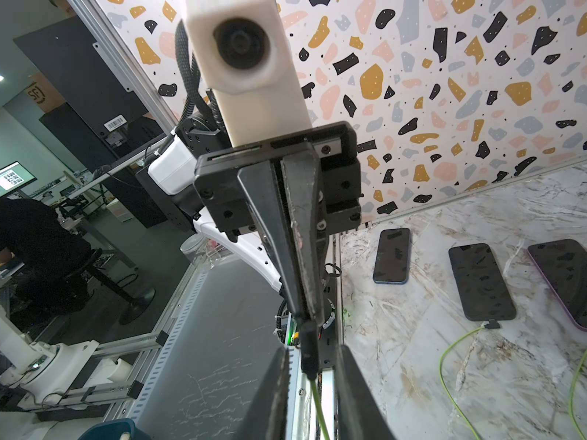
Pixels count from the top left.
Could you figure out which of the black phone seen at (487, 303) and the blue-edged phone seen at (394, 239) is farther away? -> The blue-edged phone.
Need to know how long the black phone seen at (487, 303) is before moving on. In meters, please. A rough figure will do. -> Roughly 0.14 m.
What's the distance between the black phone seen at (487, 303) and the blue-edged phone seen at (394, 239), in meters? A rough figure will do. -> Estimated: 0.22 m.
